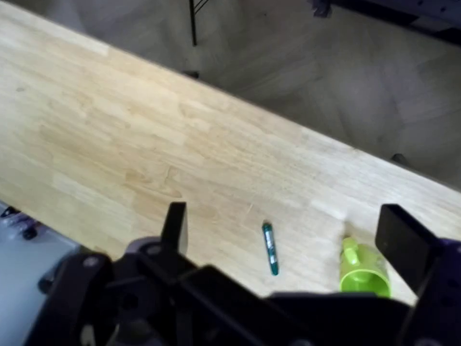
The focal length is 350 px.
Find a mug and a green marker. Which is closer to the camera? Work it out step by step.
Mug: at (362, 260), depth ≈ 62.4 cm
Green marker: at (268, 231), depth ≈ 72.6 cm
Compare the depths: 62.4 < 72.6
Closer to the camera: mug
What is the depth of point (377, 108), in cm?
128.7
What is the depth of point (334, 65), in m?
1.30
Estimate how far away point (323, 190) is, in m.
0.68
